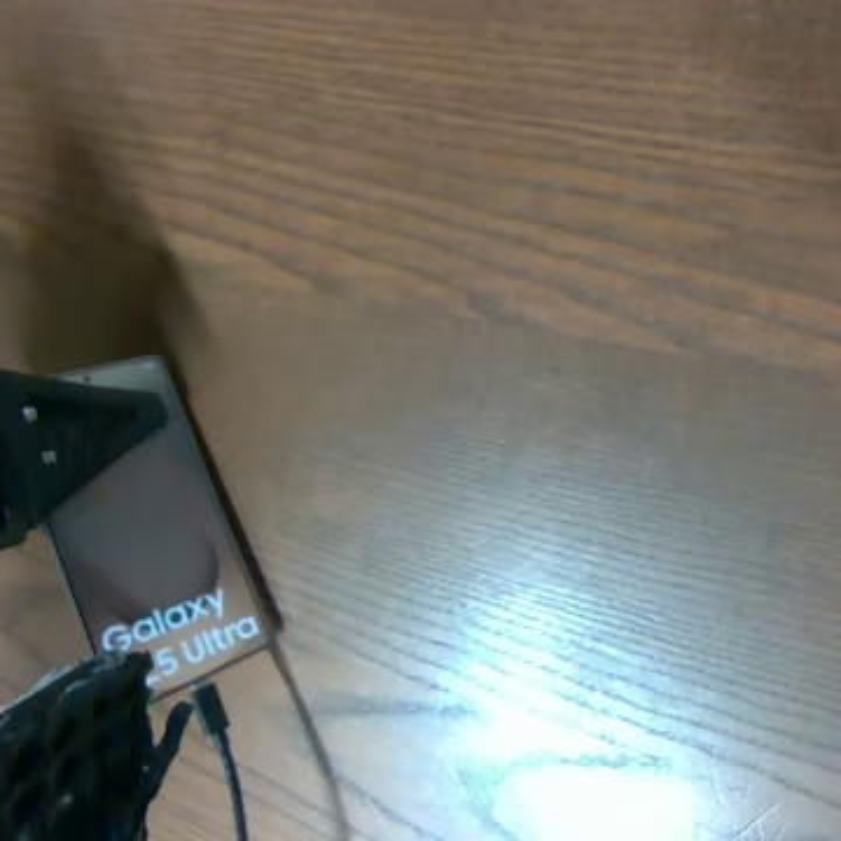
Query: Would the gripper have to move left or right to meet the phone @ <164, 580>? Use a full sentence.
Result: With respect to the fingers, the phone @ <164, 580> is located on the left.
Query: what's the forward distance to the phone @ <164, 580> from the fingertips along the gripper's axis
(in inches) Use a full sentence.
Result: The forward offset of the phone @ <164, 580> from the gripper's fingertips along the gripper's axis is 9.1 inches.
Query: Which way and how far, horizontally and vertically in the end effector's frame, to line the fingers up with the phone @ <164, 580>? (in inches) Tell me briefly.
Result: Move the gripper 6.5 inches left and 6.2 inches down.
